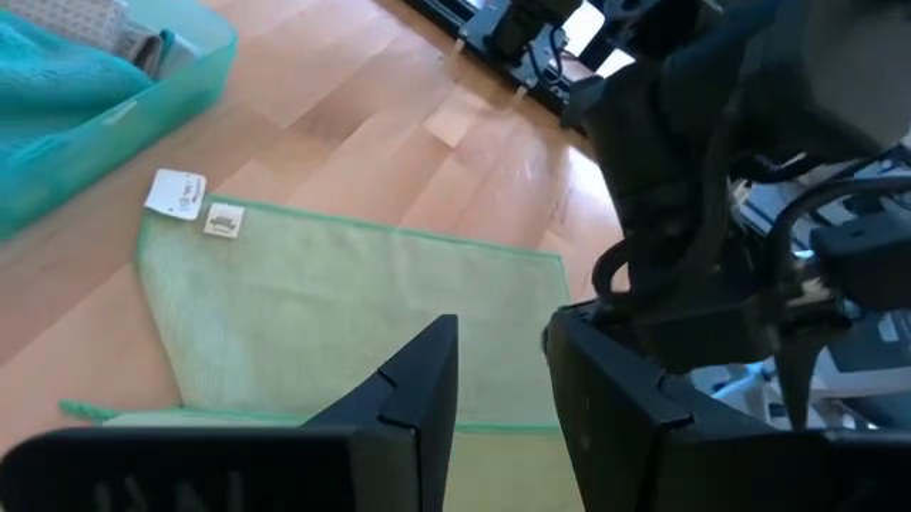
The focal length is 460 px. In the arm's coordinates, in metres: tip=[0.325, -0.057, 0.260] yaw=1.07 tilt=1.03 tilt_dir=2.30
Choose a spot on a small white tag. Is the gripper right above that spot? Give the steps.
Small white tag: at (225, 215)
Where the gripper would land: (287, 486)
Error right in the image ≈ -0.089 m
Error up in the image ≈ 0.196 m
Image right, in the arm's axes = (cos(yaw), sin(yaw)) = (cos(1.07), sin(1.07)) = (0.480, 0.877)
Image up, in the arm's axes = (-sin(yaw), cos(yaw)) = (-0.877, 0.480)
Move = error right * image right + error up * image up = -0.089 * (0.480, 0.877) + 0.196 * (-0.877, 0.480) = (-0.215, 0.016) m
Target = tip + move = (0.325, -0.057) + (-0.215, 0.016) = (0.110, -0.041) m
Distance to move = sqrt((-0.215)^2 + 0.016^2) = 0.216 m
Lined up (within 0.02 m)? 0.216 >= 0.02, so no
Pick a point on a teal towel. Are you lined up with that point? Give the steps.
Teal towel: at (64, 80)
Where the gripper would land: (287, 486)
Error right in the image ≈ -0.208 m
Error up in the image ≈ 0.236 m
Image right, in the arm's axes = (cos(yaw), sin(yaw)) = (cos(1.07), sin(1.07)) = (0.480, 0.877)
Image up, in the arm's axes = (-sin(yaw), cos(yaw)) = (-0.877, 0.480)
Move = error right * image right + error up * image up = -0.208 * (0.480, 0.877) + 0.236 * (-0.877, 0.480) = (-0.307, -0.069) m
Target = tip + move = (0.325, -0.057) + (-0.307, -0.069) = (0.018, -0.126) m
Distance to move = sqrt((-0.307)^2 + (-0.069)^2) = 0.315 m
Lined up (within 0.02 m)? 0.315 >= 0.02, so no
